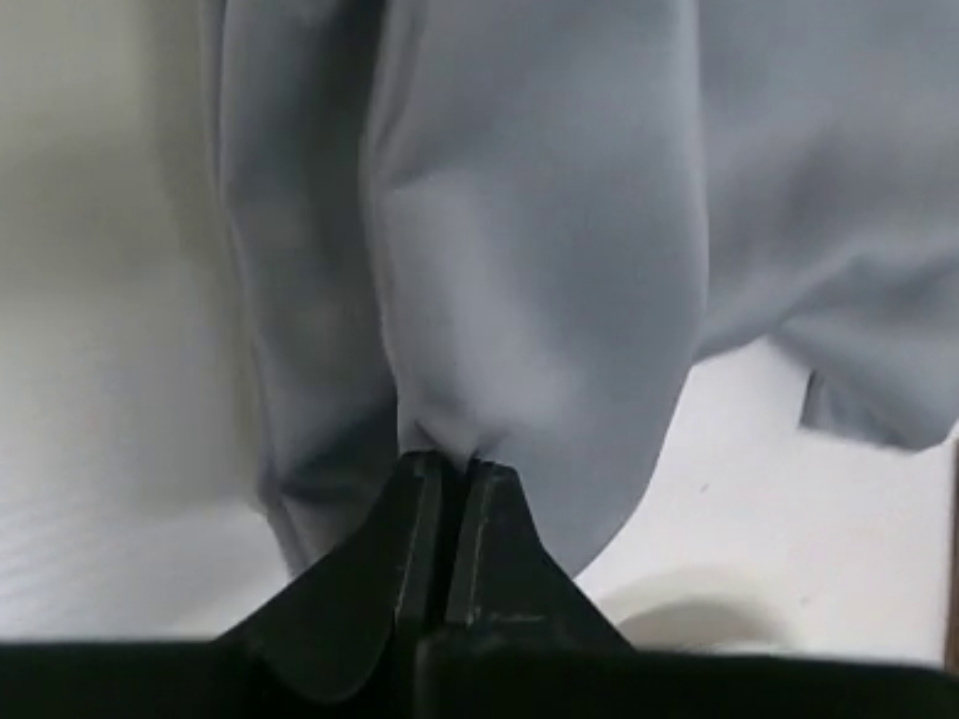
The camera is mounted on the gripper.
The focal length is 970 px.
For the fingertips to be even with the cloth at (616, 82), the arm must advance 0.045 m.
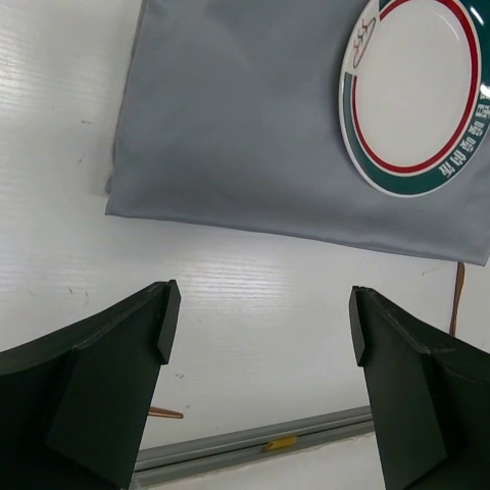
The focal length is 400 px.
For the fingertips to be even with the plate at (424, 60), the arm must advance 0.287 m.
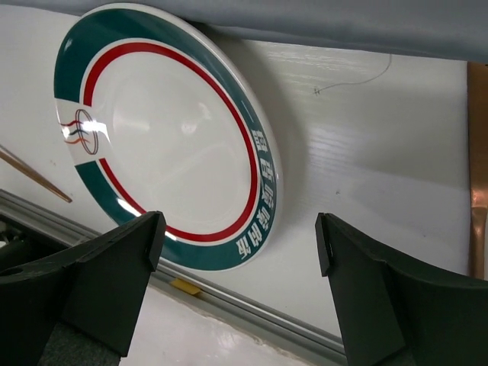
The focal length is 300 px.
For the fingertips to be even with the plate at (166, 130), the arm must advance 0.091 m.
